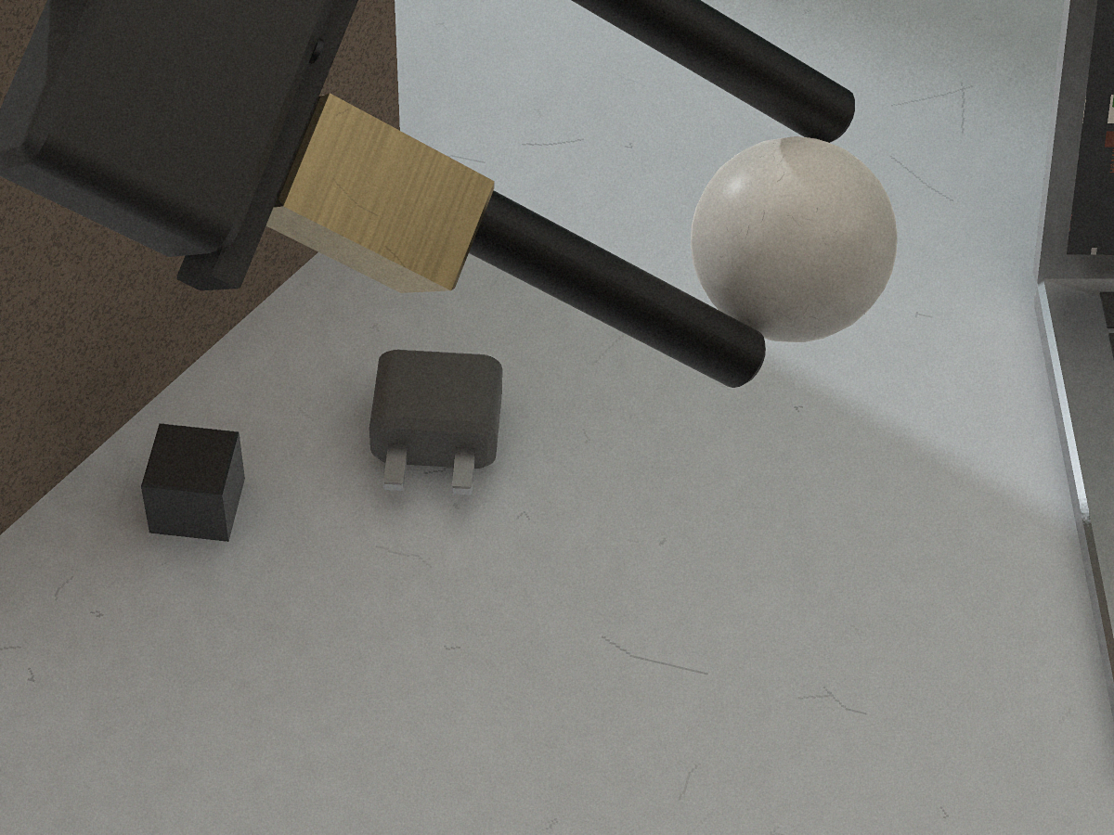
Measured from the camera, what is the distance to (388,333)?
0.840 meters

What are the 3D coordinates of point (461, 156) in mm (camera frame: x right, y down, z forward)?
(-35, -96, 896)

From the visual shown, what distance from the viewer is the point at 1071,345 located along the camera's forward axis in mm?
827

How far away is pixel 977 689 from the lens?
751 millimetres

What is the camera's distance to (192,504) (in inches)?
30.22

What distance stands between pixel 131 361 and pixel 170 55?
15.04 inches

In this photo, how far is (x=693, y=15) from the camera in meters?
0.487

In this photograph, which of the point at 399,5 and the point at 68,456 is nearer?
the point at 68,456

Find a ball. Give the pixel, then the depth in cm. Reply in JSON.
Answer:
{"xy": [794, 238], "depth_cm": 48.7}

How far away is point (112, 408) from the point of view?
80.1 cm

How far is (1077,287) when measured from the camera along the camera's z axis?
2.768ft

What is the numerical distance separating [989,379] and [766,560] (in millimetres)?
112

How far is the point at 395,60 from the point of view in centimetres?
84.3

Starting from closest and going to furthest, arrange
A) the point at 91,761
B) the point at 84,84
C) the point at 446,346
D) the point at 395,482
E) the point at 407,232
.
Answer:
the point at 84,84, the point at 407,232, the point at 91,761, the point at 395,482, the point at 446,346

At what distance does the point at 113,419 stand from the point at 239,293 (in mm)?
64

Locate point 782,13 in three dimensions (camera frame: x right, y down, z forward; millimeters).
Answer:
(88, -157, 950)

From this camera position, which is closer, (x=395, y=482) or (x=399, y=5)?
(x=395, y=482)

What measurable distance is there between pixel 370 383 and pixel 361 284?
46mm
